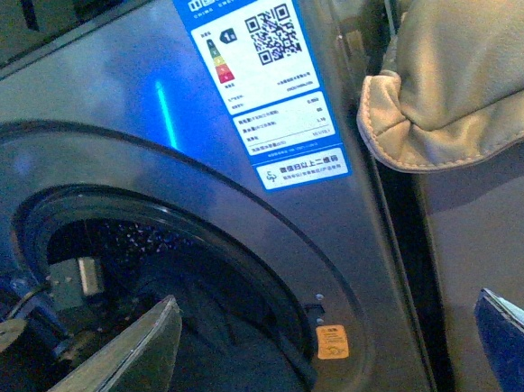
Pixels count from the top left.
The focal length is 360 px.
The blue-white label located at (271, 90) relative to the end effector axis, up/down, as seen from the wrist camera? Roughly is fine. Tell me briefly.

29 millimeters up.

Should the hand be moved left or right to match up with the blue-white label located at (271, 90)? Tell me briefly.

Confirmed: left.

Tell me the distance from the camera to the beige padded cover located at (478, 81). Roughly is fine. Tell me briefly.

The depth is 202 millimeters.

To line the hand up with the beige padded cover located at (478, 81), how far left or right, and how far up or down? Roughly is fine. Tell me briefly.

Adjust 99 millimeters right and 37 millimeters up.

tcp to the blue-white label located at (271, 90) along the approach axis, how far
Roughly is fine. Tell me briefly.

Estimated 154 millimeters.

